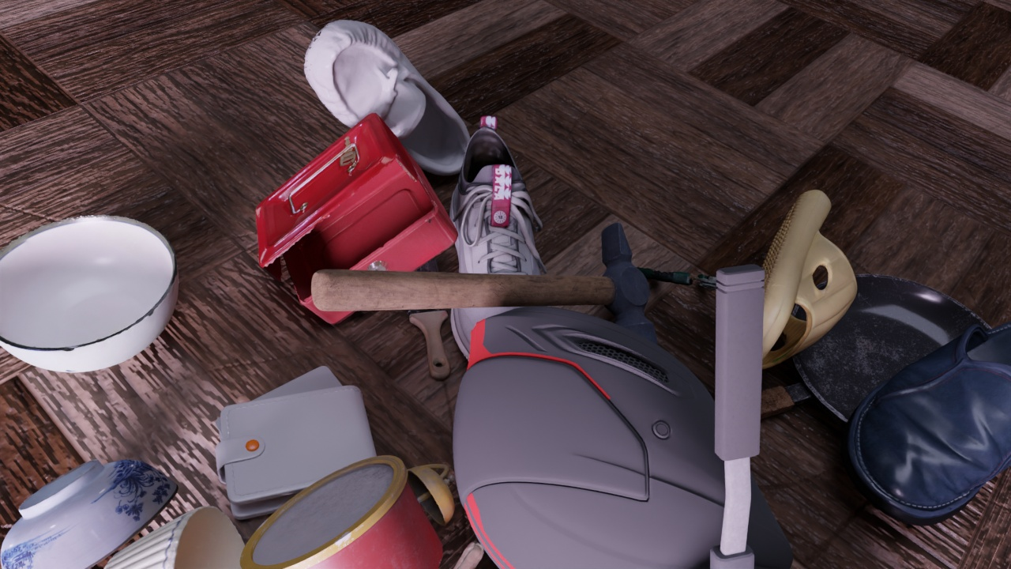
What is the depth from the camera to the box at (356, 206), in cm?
67.7
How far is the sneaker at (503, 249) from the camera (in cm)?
68.6
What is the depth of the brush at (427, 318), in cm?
69.3
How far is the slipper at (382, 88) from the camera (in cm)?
74.4
